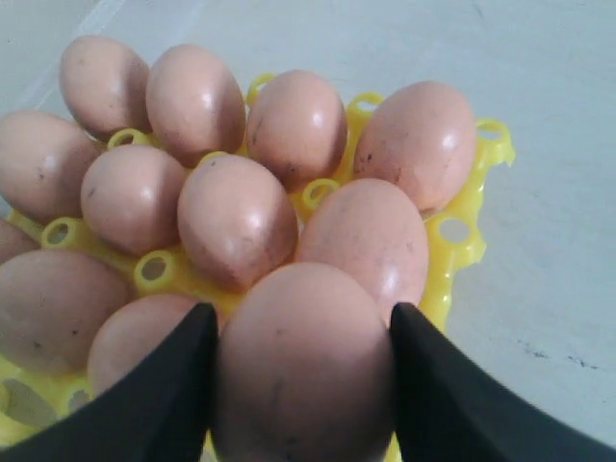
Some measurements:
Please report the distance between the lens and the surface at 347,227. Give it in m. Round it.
Roughly 0.15 metres from the viewpoint.
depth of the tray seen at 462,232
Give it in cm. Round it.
Looks like 17 centimetres.
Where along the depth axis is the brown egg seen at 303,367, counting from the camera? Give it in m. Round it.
Somewhere near 0.08 metres.
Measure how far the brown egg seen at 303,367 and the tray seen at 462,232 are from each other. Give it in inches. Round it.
It's about 4 inches.
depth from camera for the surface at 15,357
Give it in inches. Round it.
The surface at 15,357 sits about 6 inches away.
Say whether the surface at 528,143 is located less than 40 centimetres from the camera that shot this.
Yes.
